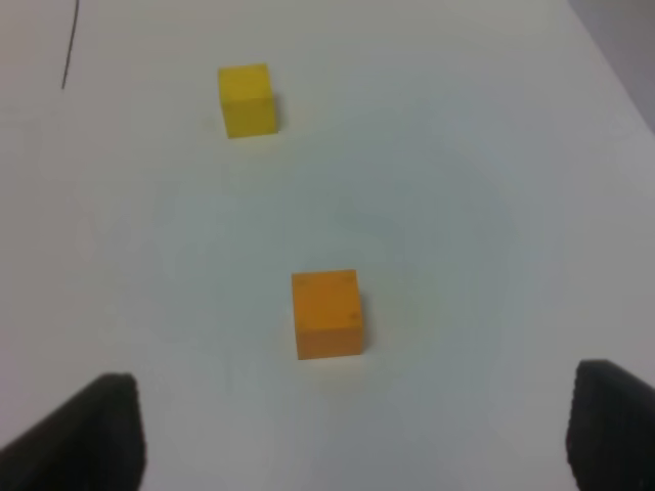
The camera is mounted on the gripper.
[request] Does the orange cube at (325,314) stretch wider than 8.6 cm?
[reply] no
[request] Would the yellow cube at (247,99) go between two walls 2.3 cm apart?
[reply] no
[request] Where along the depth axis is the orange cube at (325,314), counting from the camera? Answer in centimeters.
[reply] About 36 cm.
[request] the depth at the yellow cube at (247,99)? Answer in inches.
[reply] The camera is 18 in from the yellow cube at (247,99).
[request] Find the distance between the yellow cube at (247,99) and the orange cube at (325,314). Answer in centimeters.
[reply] 19 cm
